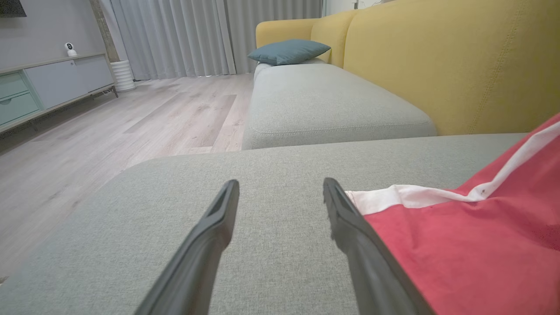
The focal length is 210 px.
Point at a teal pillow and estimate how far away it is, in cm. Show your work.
Pixel: (290, 51)
Edge pixels: (248, 55), (329, 49)
Size in pixels = sqrt((329 - 248)**2 + (55 - 49)**2) = 81 px
Physical size ~ 64.1 cm
Distance = focal length * physical size / size in pixels = 210 * 64.1 / 81 = 166.2 cm
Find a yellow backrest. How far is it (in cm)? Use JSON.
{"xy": [461, 55], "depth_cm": 54.3}
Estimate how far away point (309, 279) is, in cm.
18.7
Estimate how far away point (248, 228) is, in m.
0.239
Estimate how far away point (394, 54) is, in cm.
84.6
